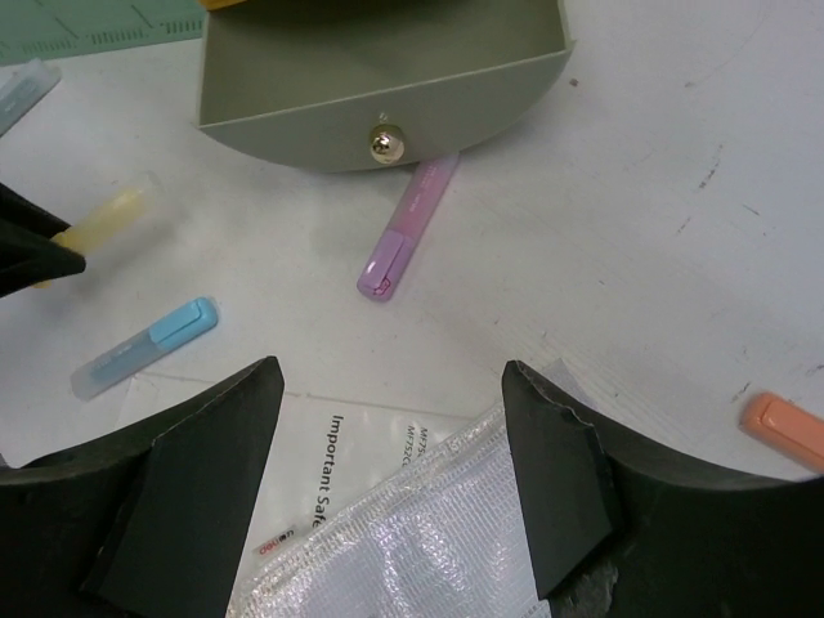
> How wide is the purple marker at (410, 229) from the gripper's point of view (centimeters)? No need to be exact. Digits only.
2
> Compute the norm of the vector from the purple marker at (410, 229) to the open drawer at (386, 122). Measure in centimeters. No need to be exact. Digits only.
7
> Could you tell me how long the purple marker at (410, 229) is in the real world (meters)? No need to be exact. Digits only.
0.11
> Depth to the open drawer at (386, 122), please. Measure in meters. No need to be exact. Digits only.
0.29
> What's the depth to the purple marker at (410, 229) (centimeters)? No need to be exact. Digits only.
33
